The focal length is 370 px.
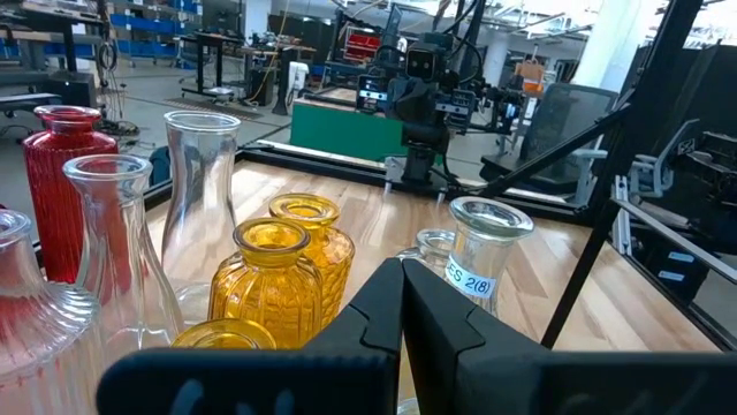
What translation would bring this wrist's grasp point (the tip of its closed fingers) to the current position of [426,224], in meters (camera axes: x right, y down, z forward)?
(0.083, 0.003, 0.516)

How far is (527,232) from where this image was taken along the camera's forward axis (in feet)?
0.472

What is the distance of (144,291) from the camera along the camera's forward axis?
20.9 centimetres

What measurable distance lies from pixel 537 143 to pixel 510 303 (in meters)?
2.565

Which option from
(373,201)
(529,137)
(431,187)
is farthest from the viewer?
(529,137)

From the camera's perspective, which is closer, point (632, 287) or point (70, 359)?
point (70, 359)

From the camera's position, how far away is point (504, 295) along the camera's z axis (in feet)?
1.494

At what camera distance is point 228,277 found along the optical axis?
175mm

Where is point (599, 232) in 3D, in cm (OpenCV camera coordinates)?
(16.2, 1.5, 26.2)

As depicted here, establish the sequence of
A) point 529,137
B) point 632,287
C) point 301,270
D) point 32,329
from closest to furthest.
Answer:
1. point 32,329
2. point 301,270
3. point 632,287
4. point 529,137

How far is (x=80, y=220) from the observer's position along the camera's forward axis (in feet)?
0.805

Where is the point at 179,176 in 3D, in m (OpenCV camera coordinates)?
(-0.123, -0.022, 0.239)

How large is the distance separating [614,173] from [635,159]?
0.056 metres

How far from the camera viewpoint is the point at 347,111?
169.3 cm

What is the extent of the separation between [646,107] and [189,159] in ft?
2.425

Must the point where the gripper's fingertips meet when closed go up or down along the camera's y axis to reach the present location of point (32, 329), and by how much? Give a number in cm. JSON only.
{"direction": "down", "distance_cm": 2.2}

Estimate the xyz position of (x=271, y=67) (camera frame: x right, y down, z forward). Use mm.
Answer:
(-1349, -1940, 5031)

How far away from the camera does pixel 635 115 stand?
0.654 m

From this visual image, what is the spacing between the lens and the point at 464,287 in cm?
15.4

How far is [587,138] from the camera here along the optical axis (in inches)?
27.00

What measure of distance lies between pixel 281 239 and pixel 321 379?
0.533 feet

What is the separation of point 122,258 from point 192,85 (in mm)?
5617

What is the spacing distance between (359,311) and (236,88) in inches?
226.81

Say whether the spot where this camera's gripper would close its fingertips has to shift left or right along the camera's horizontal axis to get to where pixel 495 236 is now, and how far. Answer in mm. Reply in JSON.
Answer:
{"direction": "right", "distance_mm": 38}

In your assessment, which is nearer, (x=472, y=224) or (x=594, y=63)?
(x=472, y=224)

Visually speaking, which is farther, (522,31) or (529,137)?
(522,31)

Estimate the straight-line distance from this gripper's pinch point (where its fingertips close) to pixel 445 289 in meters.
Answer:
0.027
